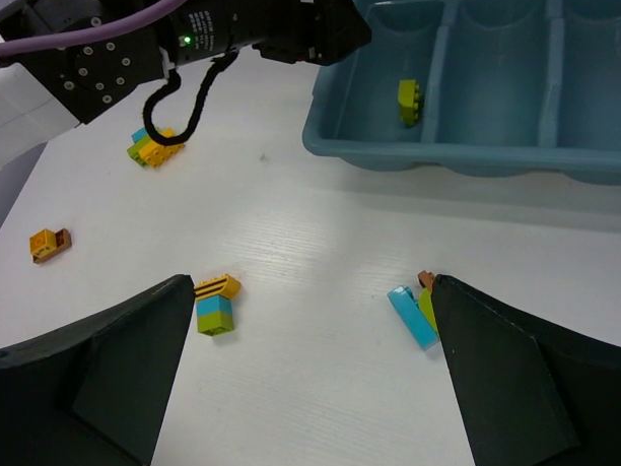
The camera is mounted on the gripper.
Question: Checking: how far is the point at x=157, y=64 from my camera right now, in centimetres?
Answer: 27.4 centimetres.

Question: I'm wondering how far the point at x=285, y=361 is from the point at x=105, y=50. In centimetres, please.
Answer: 34.7 centimetres.

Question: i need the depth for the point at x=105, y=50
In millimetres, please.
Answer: 250 millimetres.

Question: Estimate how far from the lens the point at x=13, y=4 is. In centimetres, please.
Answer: 24.8 centimetres.

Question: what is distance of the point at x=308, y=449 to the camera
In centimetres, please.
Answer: 41.0 centimetres.

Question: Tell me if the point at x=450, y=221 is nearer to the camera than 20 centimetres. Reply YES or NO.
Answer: NO.

